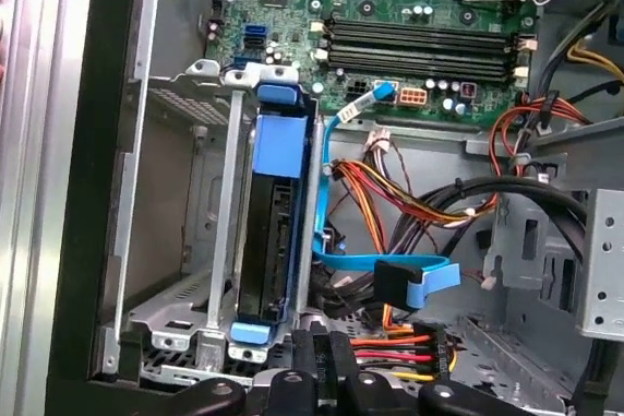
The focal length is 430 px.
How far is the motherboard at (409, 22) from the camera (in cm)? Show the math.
Actual size ≈ 24.7 cm
Endpoints: (205, 22), (535, 22)
Size in the image = 535 − 205 = 330 px
Depth = focal length × actual size ÷ size in the image = 430 × 24.7 ÷ 330 = 32.2 cm
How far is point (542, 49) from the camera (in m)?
0.33
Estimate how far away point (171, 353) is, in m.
0.21
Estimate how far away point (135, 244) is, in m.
0.24
